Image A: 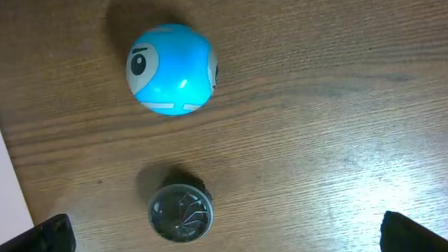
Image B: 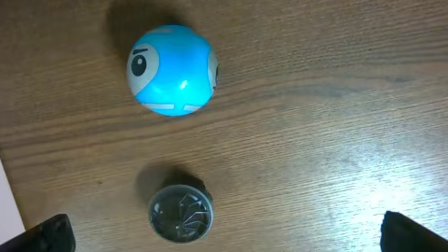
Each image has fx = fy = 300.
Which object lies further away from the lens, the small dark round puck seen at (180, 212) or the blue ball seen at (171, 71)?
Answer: the small dark round puck
